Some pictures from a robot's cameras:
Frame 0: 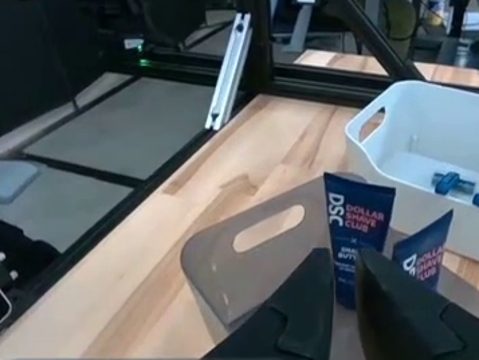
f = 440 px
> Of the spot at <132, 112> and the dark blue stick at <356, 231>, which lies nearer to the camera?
the dark blue stick at <356, 231>
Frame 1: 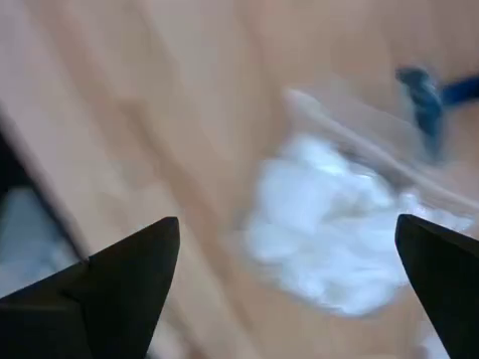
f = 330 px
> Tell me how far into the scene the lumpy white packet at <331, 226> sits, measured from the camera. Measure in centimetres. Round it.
13 cm
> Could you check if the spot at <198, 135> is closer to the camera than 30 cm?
yes
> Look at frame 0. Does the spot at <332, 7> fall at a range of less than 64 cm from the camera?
yes
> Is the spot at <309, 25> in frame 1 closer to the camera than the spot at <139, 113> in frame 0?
yes
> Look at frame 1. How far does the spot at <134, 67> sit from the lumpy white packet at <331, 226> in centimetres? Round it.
12 cm
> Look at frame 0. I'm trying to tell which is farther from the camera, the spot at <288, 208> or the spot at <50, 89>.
the spot at <50, 89>
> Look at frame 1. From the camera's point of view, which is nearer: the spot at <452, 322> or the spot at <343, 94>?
the spot at <452, 322>
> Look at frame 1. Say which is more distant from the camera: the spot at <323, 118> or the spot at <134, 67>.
the spot at <134, 67>
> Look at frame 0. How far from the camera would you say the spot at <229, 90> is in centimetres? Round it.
56 cm
